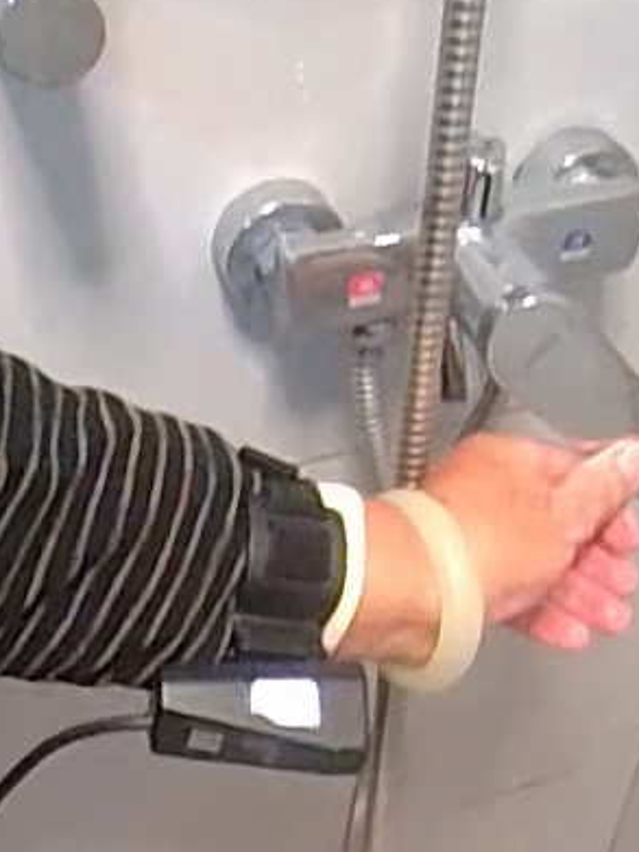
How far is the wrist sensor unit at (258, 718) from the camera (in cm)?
40.5
